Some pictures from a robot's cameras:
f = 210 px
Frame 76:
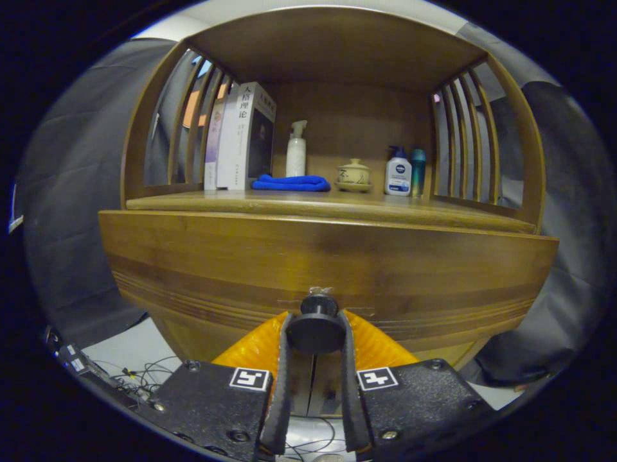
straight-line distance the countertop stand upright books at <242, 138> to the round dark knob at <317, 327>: 379 mm
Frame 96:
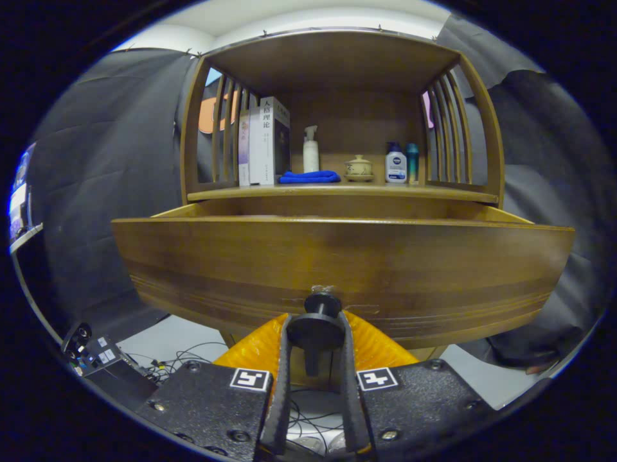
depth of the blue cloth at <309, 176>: 484 mm
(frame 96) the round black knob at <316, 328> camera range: 101 mm
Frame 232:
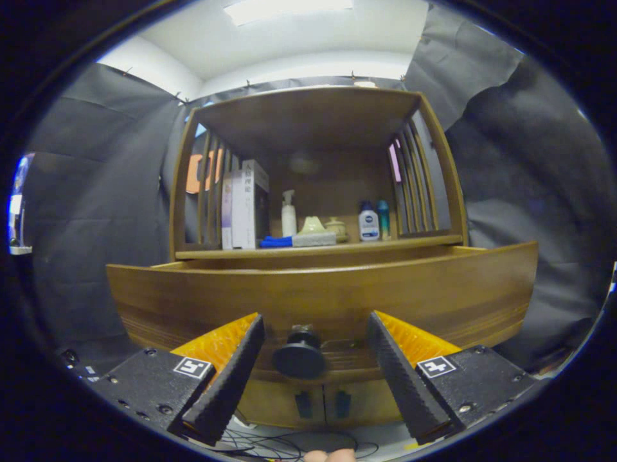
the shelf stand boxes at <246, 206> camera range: 535 mm
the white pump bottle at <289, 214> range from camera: 642 mm
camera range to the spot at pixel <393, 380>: 68 mm
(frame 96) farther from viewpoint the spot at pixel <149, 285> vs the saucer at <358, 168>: the saucer at <358, 168>
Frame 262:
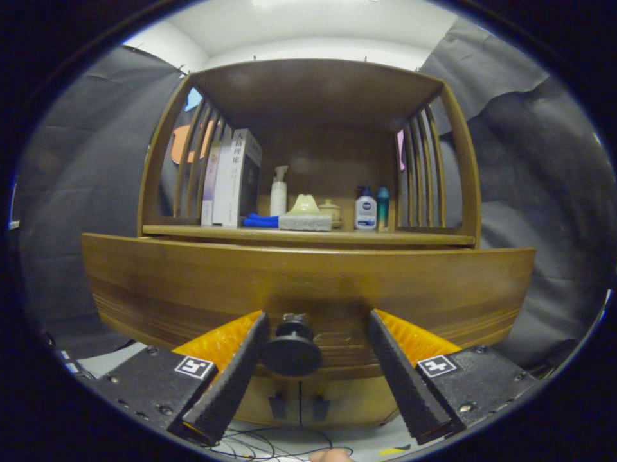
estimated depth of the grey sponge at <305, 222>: 282 mm
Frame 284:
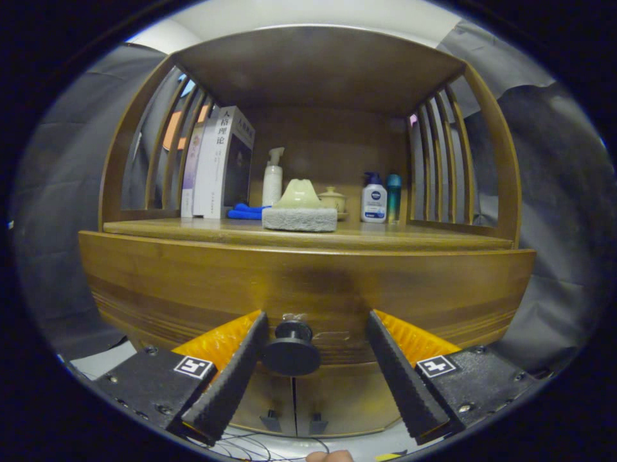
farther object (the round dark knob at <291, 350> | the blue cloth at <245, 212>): the blue cloth
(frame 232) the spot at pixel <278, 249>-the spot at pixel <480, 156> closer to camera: the spot at pixel <278, 249>
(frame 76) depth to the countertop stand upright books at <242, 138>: 344 mm
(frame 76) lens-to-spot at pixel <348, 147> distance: 480 mm
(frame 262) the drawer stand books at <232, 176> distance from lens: 446 mm
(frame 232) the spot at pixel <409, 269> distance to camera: 136 mm
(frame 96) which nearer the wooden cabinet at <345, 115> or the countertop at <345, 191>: the countertop
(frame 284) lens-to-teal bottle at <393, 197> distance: 498 mm
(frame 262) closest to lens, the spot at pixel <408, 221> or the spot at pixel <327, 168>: the spot at pixel <408, 221>
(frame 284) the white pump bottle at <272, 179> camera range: 467 mm
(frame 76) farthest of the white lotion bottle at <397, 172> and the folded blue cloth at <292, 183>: the white lotion bottle
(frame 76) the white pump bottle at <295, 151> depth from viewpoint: 449 mm
